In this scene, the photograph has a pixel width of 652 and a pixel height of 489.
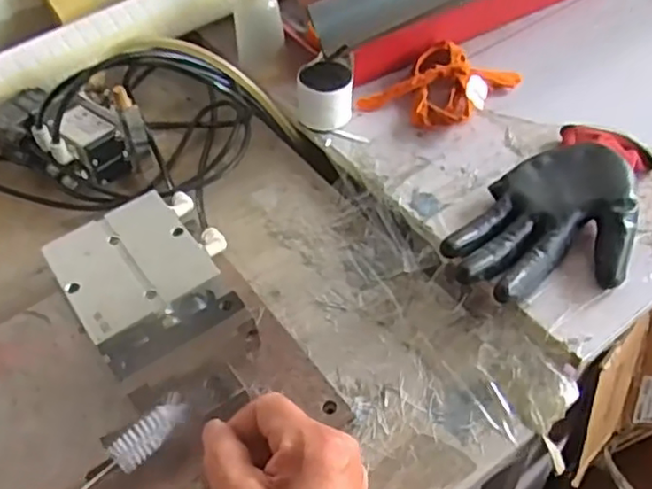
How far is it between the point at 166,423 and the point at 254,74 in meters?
0.388

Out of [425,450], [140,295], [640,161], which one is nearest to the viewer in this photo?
[425,450]

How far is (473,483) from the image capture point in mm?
395

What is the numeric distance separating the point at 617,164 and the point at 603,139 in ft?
0.154

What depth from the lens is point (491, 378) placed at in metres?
0.438

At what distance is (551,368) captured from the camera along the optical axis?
1.423 feet

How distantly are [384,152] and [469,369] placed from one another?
0.721 feet

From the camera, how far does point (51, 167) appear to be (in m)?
0.599

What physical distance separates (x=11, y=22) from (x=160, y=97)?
0.165 meters

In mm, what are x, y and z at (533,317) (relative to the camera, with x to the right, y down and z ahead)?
(149, 52, 454)

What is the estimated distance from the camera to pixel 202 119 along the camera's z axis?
0.647 meters

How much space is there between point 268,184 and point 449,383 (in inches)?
9.94

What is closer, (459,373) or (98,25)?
(459,373)

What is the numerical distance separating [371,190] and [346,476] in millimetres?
274

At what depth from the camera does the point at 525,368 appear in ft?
1.434

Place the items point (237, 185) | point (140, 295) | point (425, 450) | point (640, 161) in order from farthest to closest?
1. point (237, 185)
2. point (640, 161)
3. point (140, 295)
4. point (425, 450)

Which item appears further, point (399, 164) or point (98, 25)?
point (98, 25)

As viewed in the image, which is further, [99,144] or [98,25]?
[98,25]

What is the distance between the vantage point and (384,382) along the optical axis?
454 mm

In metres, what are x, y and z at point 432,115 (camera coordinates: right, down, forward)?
(0.098, -0.118, 0.586)

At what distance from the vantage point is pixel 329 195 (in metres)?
0.575

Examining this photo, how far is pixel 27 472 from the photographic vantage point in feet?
1.408

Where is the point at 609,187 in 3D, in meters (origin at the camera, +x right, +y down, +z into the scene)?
(0.219, -0.044, 0.487)
